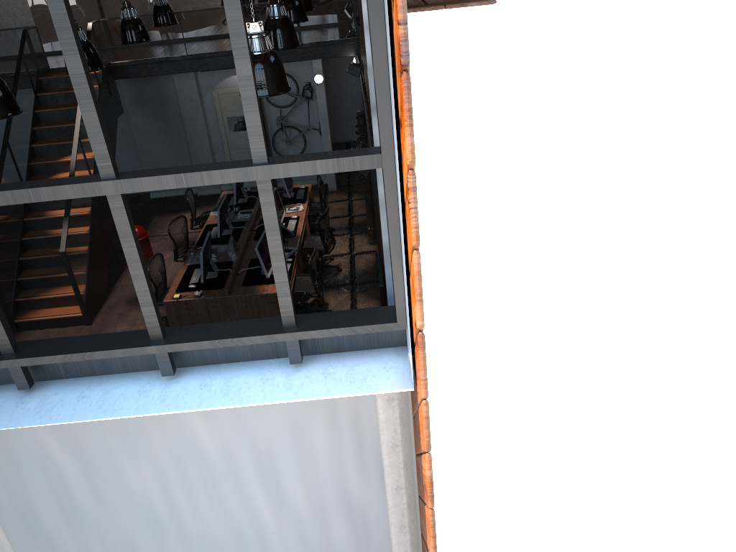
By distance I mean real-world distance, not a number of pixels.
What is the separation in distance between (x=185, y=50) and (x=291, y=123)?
269 centimetres

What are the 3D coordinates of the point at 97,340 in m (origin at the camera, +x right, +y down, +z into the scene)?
(-1.28, 0.30, 3.01)

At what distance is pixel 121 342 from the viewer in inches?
117

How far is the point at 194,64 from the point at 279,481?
32.3 feet

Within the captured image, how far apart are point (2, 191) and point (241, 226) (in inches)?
323

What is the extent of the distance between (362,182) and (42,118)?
18.7ft

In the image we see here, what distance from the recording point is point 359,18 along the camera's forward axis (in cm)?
869

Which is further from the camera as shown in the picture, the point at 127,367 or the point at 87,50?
the point at 87,50

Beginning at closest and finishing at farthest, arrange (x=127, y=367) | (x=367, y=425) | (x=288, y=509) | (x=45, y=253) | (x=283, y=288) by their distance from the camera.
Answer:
(x=283, y=288) < (x=127, y=367) < (x=367, y=425) < (x=288, y=509) < (x=45, y=253)

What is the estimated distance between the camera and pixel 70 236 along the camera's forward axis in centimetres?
948

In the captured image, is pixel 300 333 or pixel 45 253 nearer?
pixel 300 333

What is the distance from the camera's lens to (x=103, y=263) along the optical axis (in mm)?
10521

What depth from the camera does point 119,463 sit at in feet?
12.4

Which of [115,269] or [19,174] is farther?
[115,269]

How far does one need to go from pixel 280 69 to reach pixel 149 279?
298 cm

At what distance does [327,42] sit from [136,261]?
9.79 m

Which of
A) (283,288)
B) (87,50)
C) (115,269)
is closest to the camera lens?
(283,288)

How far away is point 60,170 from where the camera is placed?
423 inches

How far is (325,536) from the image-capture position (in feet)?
13.7

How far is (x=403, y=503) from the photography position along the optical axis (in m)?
4.05

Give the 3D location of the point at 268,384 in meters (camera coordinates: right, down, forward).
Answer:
(-0.47, 0.51, 3.00)

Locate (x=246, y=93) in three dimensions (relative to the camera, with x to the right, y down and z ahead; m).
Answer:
(-0.47, -0.70, 2.45)

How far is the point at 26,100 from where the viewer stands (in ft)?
35.3
